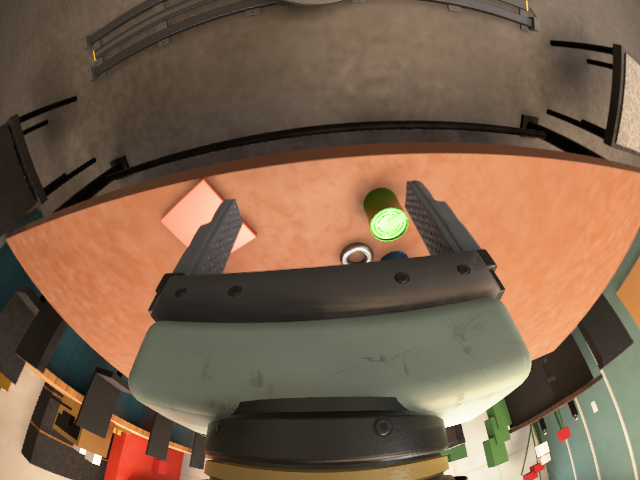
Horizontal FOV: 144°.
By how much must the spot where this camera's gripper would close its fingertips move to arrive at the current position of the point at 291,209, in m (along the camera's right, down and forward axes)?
(-0.044, -0.022, 0.223)

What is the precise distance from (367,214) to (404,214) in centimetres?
5.4

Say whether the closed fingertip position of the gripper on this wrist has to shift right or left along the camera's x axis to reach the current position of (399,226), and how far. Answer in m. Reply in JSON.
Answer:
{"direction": "right", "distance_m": 0.107}

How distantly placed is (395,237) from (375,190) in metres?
0.075

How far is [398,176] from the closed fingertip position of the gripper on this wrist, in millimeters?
231

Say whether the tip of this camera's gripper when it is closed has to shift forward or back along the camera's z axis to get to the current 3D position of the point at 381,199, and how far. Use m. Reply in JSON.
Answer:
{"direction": "forward", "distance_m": 0.174}

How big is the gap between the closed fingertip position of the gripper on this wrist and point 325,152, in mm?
225

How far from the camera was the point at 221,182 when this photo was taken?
0.355m

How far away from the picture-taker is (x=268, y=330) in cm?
6.1

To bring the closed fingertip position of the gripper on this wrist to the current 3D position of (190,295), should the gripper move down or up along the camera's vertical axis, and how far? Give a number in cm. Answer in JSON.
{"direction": "down", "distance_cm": 4.3}

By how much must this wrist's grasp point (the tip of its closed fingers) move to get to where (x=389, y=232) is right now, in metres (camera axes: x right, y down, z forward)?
(0.095, 0.015, 0.178)

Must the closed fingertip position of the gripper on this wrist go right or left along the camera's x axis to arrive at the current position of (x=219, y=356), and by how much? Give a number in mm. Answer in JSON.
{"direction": "left", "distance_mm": 26}

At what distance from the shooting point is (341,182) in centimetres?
35.8

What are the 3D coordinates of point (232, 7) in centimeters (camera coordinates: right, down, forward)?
(-33.8, -89.9, 64.6)

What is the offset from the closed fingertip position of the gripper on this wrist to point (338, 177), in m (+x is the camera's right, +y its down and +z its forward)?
(0.025, -0.064, 0.192)

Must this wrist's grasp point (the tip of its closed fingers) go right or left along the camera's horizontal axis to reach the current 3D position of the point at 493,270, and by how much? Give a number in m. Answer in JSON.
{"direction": "right", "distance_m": 0.068}

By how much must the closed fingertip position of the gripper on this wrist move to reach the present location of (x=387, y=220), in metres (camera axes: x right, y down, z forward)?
(0.089, -0.001, 0.167)

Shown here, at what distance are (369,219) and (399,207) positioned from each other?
0.044 metres

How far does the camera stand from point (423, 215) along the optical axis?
12.9cm

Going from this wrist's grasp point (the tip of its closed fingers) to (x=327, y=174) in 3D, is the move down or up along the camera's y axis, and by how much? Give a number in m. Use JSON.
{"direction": "up", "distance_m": 0.068}
